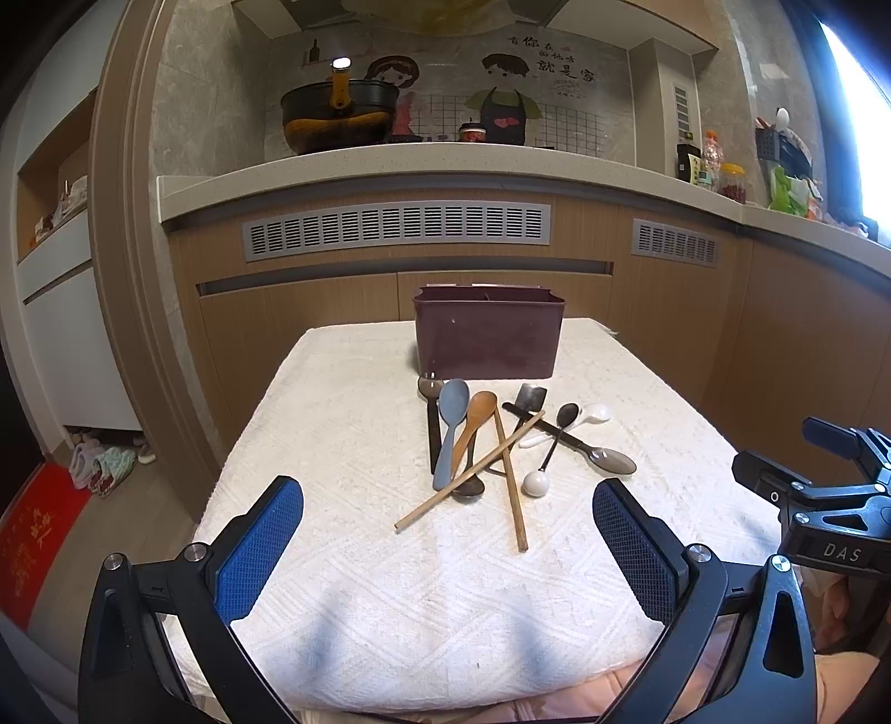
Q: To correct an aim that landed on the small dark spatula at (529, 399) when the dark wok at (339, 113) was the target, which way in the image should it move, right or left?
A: left
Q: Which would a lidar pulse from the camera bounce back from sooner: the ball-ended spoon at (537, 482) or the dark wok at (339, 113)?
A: the ball-ended spoon
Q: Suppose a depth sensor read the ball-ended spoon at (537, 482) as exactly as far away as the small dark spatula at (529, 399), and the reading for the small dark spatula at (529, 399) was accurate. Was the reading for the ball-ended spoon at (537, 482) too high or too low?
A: too high
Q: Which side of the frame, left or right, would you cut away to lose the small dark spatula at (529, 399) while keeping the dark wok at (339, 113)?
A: right
